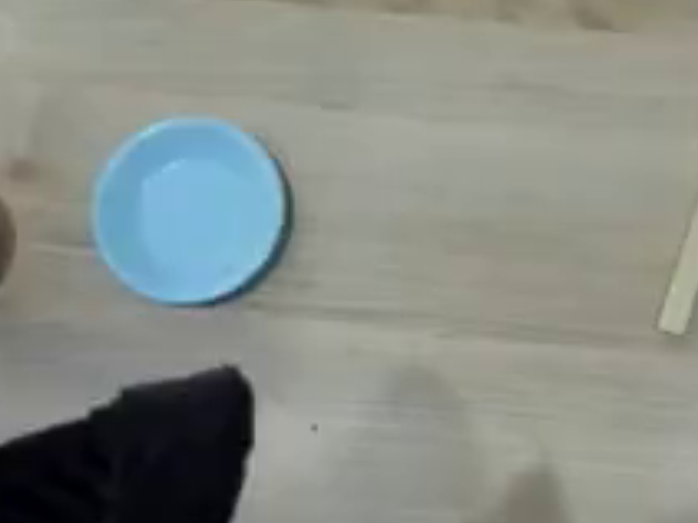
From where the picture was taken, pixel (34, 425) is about 0.510 metres away.
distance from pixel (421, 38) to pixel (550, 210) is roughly 0.094 metres
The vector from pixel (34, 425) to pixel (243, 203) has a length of 0.123 metres.
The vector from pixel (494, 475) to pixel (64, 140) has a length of 0.230 metres.
